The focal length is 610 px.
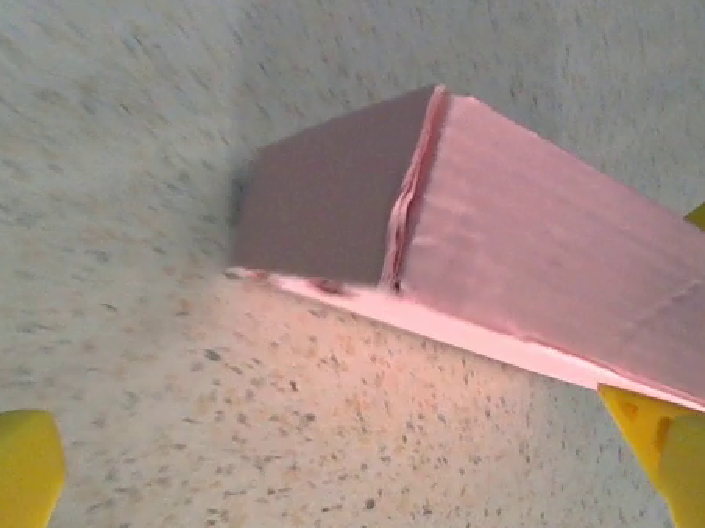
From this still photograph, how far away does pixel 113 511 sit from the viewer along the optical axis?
0.169 metres

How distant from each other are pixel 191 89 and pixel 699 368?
0.563 ft

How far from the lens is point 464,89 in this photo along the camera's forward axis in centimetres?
27.6

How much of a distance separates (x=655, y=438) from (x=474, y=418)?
8.3 centimetres

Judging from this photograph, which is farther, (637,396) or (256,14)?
(256,14)

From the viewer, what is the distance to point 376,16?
25.7cm

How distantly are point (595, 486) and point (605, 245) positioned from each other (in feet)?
0.592

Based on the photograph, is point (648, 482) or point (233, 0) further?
point (648, 482)

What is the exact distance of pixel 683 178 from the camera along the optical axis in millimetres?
364

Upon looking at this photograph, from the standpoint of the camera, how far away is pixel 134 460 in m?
0.174

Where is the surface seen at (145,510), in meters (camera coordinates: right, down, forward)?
(-0.058, 0.069, 0.173)

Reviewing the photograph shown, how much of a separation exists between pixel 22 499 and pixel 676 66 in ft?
1.415

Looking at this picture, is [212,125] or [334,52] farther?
[334,52]

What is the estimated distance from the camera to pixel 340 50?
24.3 centimetres

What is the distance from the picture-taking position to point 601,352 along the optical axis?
12.6 centimetres

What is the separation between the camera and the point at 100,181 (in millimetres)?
183

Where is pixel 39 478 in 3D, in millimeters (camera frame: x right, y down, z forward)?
(-46, 31, 90)
